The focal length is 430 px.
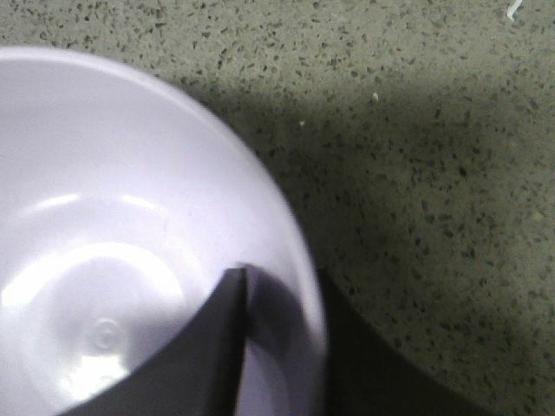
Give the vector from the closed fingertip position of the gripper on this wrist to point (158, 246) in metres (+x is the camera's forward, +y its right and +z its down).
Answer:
(0.012, -0.037, -0.014)

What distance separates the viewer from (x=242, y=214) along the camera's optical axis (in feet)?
0.352

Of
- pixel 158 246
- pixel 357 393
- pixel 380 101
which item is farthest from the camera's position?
pixel 380 101

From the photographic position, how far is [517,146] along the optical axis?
14.8 centimetres

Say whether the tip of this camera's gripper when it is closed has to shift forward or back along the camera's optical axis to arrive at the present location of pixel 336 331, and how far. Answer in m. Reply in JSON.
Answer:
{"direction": "back", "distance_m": 0.036}

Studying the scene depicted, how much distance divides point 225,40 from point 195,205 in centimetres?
7.1

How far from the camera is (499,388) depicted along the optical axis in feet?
0.444

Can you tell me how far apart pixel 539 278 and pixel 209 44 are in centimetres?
13.8

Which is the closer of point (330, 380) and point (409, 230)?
point (330, 380)

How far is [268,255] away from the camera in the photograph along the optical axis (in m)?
0.102

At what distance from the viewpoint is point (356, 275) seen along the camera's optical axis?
0.469 ft

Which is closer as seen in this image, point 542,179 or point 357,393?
point 357,393

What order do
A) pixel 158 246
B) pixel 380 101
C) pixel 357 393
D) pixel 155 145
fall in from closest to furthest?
1. pixel 357 393
2. pixel 155 145
3. pixel 158 246
4. pixel 380 101

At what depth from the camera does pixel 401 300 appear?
14.1cm

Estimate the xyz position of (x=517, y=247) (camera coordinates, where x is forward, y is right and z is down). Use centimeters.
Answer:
(14.2, 7.8, 1.7)

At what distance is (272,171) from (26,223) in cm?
7.8

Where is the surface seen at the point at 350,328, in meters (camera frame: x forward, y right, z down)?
(0.086, 0.015, 0.027)

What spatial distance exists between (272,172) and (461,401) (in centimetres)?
9.9

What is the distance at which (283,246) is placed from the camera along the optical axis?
0.312ft

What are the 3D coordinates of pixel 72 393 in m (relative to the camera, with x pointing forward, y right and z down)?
(0.129, -0.061, 0.059)

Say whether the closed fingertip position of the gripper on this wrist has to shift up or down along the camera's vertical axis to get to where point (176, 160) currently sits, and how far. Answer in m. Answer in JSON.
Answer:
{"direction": "up", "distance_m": 0.039}

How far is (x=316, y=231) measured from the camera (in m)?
0.146

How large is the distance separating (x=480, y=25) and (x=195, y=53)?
0.103 m

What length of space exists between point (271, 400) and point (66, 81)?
0.091 meters

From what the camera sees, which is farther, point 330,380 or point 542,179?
point 542,179

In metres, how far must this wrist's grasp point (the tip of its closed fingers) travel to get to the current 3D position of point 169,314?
0.035

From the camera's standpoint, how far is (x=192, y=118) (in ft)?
0.319
